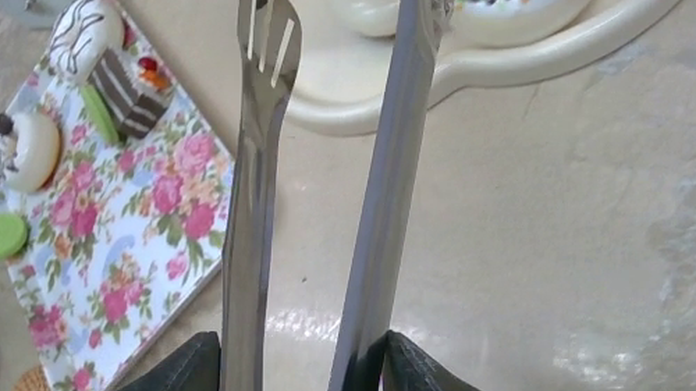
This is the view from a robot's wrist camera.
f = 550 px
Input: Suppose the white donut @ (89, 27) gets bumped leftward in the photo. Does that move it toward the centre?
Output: No
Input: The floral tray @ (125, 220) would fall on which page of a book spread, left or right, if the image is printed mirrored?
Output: Right
